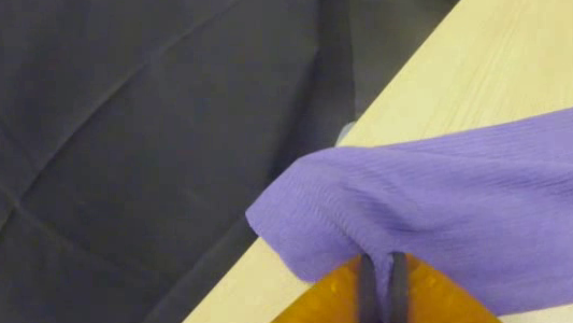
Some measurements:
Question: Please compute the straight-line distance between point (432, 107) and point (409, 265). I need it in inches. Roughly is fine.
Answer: About 6 in.

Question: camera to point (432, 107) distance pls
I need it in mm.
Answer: About 238 mm.

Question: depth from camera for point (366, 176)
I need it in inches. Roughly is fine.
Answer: About 8 in.

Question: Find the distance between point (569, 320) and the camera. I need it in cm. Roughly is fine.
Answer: About 11 cm.

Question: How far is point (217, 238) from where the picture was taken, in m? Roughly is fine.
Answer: About 0.87 m.

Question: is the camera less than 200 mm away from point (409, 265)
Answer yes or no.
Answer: Yes.

